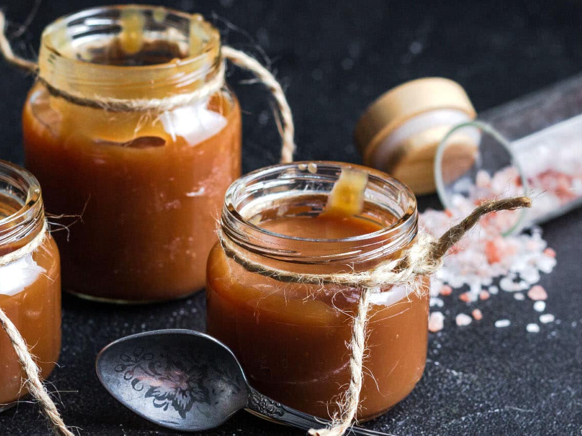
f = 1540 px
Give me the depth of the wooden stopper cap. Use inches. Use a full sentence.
In camera coordinates, the wooden stopper cap has a depth of 19.6 inches.
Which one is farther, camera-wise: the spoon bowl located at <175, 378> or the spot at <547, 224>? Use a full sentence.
Ranking the spoon bowl located at <175, 378> and the spot at <547, 224> by depth, the farther comes out as the spot at <547, 224>.
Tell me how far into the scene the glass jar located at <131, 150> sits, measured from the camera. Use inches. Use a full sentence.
The z-distance from the camera to the glass jar located at <131, 150> is 16.2 inches.
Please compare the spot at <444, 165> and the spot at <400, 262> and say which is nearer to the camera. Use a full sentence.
For the spot at <444, 165> versus the spot at <400, 262>, closer to the camera is the spot at <400, 262>.
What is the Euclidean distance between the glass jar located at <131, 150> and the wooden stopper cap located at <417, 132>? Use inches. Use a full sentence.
distance from the glass jar located at <131, 150> to the wooden stopper cap located at <417, 132> is roughly 4.8 inches
